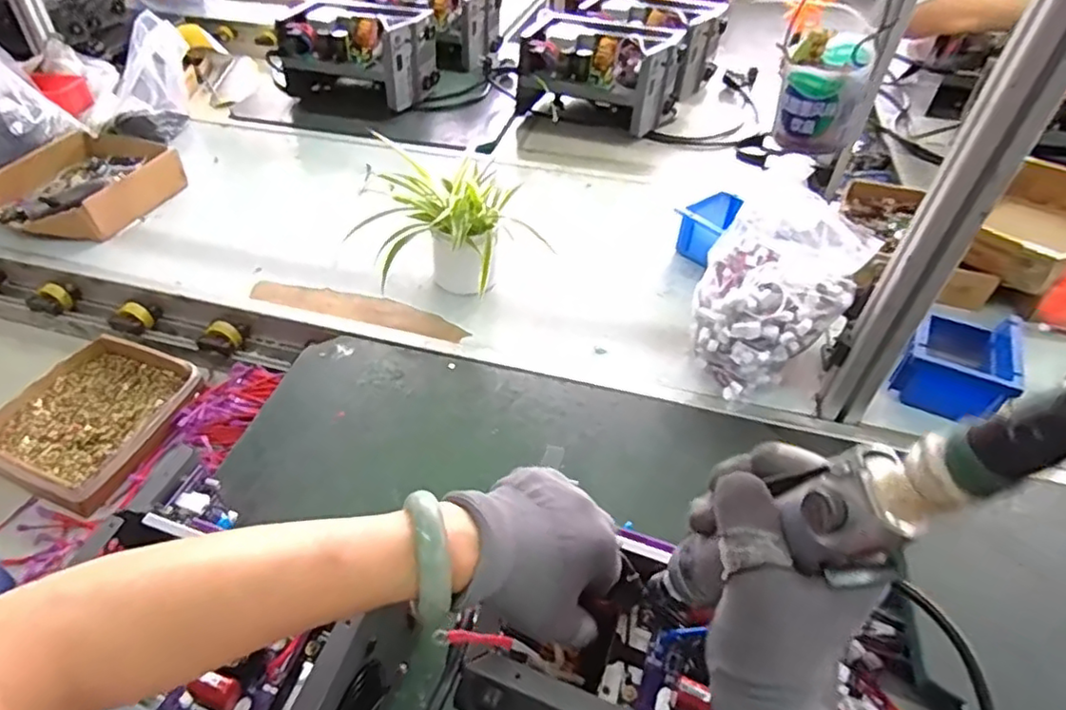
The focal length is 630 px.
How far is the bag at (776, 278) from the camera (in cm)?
72.6
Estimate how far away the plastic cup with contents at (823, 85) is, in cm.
48.9
